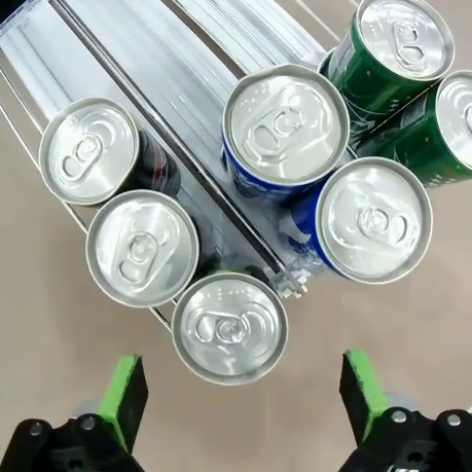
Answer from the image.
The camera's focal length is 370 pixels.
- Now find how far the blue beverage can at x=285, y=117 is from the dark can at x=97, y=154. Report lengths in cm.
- 8.6cm.
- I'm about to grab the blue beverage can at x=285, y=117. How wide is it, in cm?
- 5.5cm.
